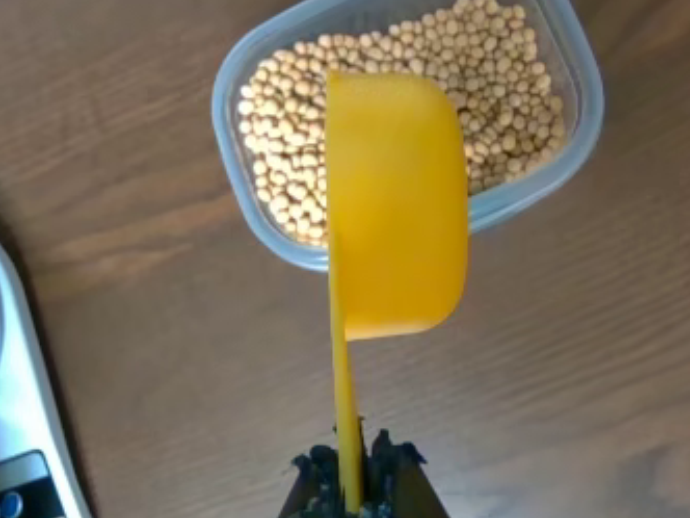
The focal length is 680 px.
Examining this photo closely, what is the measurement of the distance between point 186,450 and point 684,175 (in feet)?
0.956

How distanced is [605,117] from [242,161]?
0.184 metres

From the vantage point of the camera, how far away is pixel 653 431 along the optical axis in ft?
1.049

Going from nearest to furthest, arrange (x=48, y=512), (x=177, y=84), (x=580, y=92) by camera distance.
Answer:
(x=580, y=92)
(x=48, y=512)
(x=177, y=84)

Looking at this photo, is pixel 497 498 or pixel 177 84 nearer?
pixel 497 498

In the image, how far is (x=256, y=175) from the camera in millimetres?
299

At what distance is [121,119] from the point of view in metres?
0.390

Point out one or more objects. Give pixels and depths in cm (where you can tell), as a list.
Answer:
- beans [510,88]: 30.7 cm
- scoop [395,209]
- tub [572,50]: 27.5 cm

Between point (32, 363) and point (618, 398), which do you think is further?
point (32, 363)

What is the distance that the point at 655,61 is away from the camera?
339mm

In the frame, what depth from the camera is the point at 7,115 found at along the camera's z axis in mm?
405

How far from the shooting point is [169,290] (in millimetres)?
373

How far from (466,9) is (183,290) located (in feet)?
0.671

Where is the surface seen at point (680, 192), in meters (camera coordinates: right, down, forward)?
(0.164, -0.032, 0.330)

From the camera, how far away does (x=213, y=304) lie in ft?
1.205

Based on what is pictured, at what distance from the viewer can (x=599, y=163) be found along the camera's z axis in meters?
0.339

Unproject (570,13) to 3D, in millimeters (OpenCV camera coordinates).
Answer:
(92, -100, 276)

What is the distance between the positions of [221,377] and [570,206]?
20.2 cm
